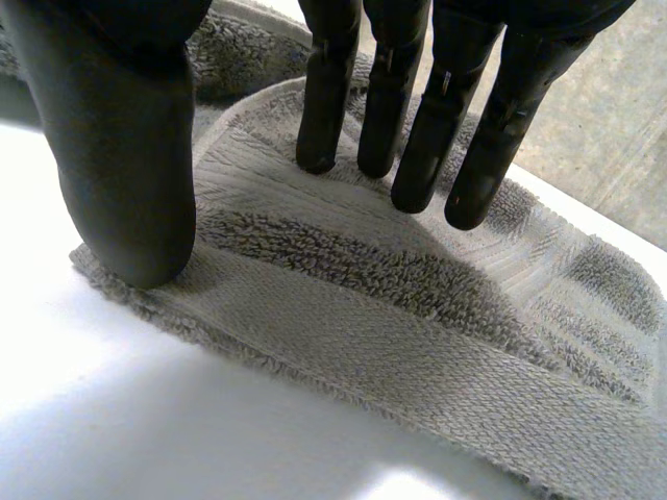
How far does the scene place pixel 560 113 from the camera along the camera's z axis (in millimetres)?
592

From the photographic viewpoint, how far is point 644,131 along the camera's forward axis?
1.726 ft

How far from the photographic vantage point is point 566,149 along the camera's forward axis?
591 millimetres

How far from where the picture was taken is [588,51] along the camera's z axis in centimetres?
56.3

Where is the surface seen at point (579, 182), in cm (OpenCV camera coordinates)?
(35.7, -9.1, 58.2)

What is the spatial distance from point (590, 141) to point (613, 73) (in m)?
0.089

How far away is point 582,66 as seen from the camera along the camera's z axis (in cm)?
56.8

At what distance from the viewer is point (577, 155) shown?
1.908 feet

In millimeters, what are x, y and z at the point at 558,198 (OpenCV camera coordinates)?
(314, -66, 562)

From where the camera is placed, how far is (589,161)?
57.2 cm

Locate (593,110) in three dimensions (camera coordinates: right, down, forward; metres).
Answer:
(0.365, -0.188, 0.563)

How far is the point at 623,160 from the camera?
1.784 feet

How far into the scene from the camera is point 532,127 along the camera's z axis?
621 mm
